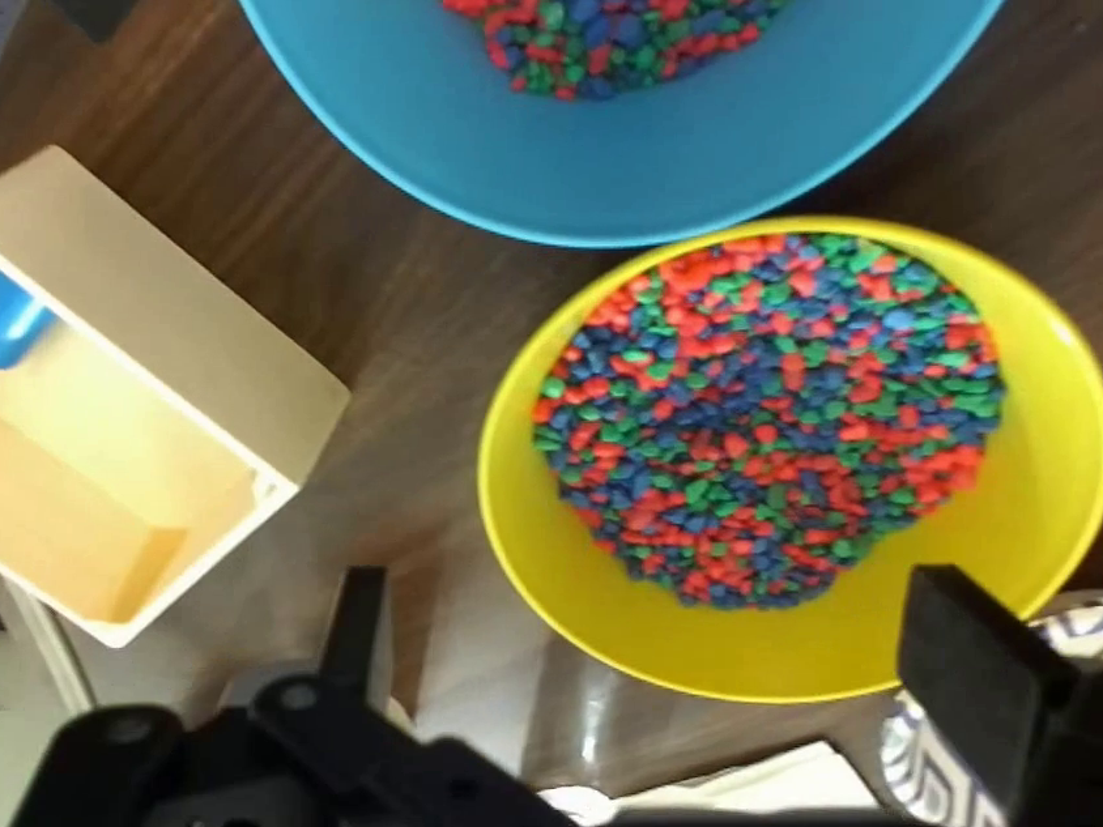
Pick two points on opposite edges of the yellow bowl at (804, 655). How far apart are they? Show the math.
Real size: about 17.5 cm
Edges: (494, 547), (1102, 375)
Apparent size = sqrt((1102 - 494)^2 + (547 - 375)^2) = 632 px
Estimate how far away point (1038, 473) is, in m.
0.281
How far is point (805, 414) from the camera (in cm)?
31.6
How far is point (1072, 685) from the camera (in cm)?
12.3
